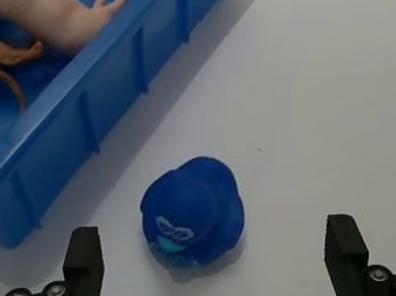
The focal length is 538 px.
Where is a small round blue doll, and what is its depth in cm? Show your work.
Position in the image: (192, 212)
Edges: (145, 238), (238, 193)
Span in pixels = sqrt((238 - 145)^2 + (238 - 193)^2) = 103 px
Real span ≈ 4.6 cm
Distance from the camera = focal length * real span / span in pixels = 538 * 4.6 / 103 = 24.0 cm
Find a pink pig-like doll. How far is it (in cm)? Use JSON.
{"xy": [36, 0], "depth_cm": 27.9}
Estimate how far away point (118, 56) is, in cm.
25.6
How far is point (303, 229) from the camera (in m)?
0.258
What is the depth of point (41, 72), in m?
0.304
